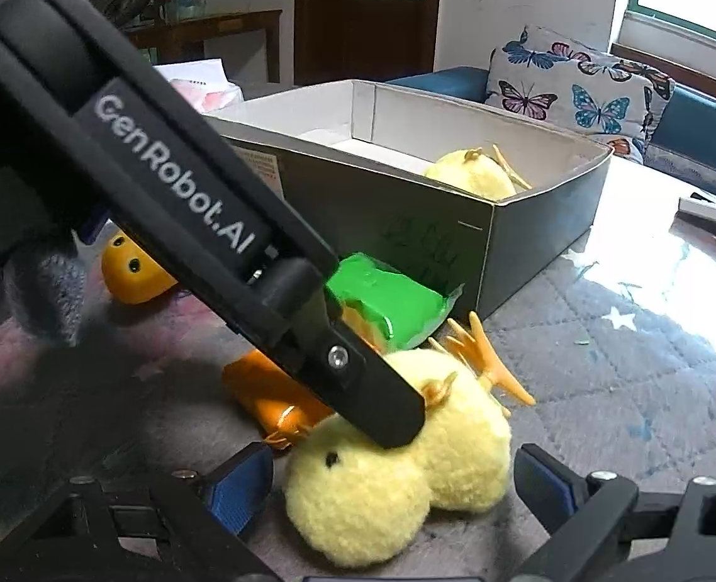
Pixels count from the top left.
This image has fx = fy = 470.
Question: Please determine whether pixel column 429, row 463 is closer to the camera than pixel column 266, row 10.
Answer: Yes.

Question: Quick one: pixel column 647, row 153 or pixel column 508, row 547, which is farther out from the camera? Tell me briefly.
Answer: Pixel column 647, row 153 is further away.

Question: How far away from the viewer does pixel column 548, row 484 sit (millimetres)? Tell me briefly.
Answer: About 99 millimeters.

Question: What's the distance between pixel column 429, row 463 and pixel column 548, row 484 (millimetres)? Tell me briefly.
Answer: They're about 41 millimeters apart.

Question: Estimate the real-world distance between pixel column 647, row 153 and pixel column 266, row 10. I need it in millimetres. Tell me briefly.
Answer: About 2063 millimeters.

Question: Measure how far pixel column 502, row 351 and pixel column 59, row 387 are from each other. I need it in millimetres. Tell me briefly.
Answer: Somewhere around 234 millimeters.

